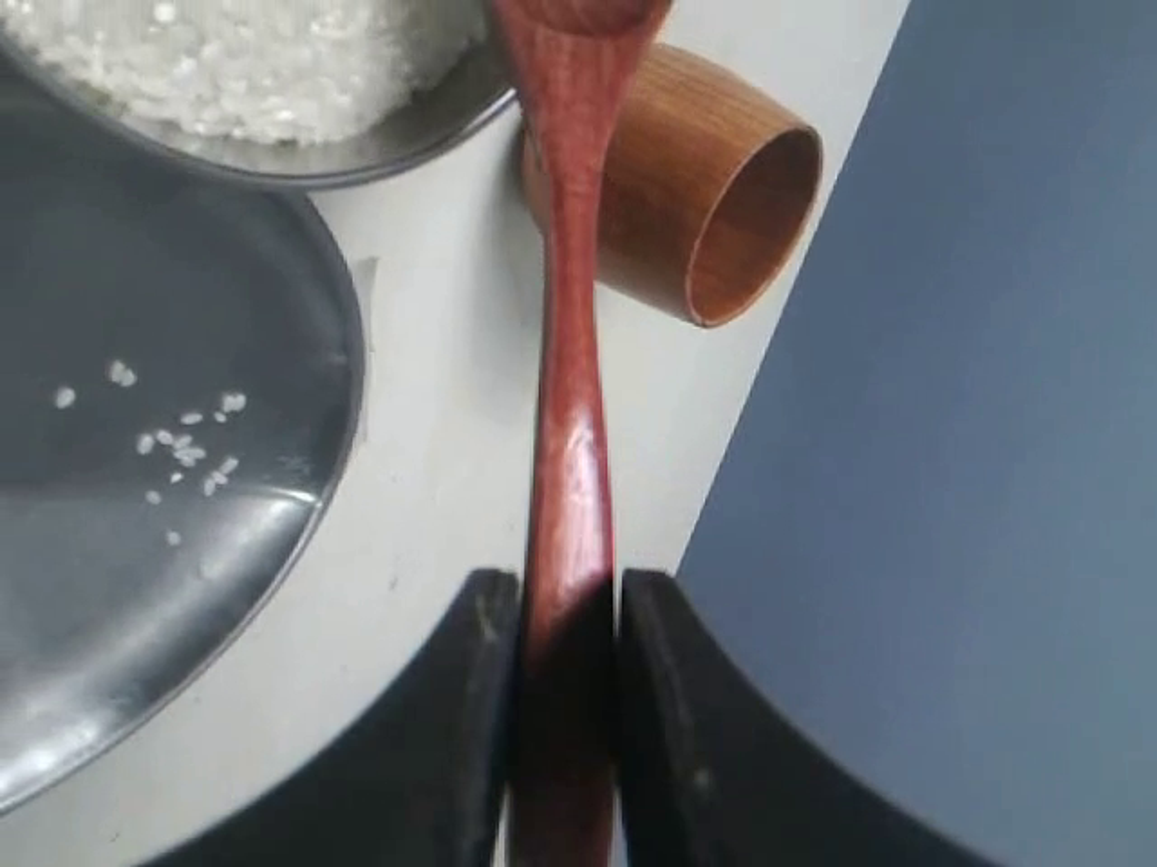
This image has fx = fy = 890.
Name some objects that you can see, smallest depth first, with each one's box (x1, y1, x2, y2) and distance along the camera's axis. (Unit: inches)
- white rice: [0, 0, 484, 144], 5.6 in
- metal bowl: [0, 31, 513, 190], 6.9 in
- dark gray plate: [0, 110, 363, 811], 8.9 in
- brown wooden cup: [522, 45, 823, 327], 9.4 in

